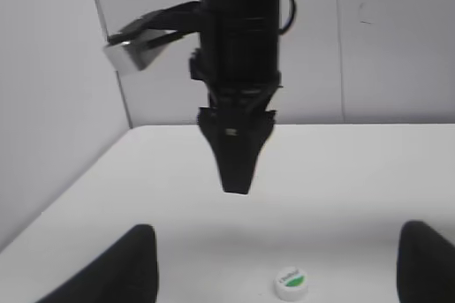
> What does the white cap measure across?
1.2 inches
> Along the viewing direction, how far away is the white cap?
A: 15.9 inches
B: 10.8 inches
A
